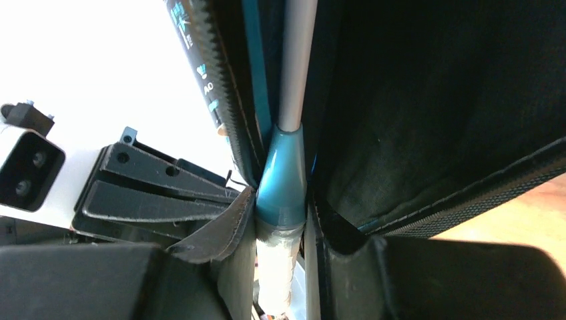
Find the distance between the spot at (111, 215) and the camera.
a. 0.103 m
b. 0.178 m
b
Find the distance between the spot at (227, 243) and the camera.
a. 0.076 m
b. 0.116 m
a
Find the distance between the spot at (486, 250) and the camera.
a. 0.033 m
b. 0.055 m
a
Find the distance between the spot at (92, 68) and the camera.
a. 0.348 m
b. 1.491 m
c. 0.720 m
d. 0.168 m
c
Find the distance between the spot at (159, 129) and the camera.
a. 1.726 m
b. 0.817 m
b
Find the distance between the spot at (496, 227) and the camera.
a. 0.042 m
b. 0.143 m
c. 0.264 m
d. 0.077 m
b
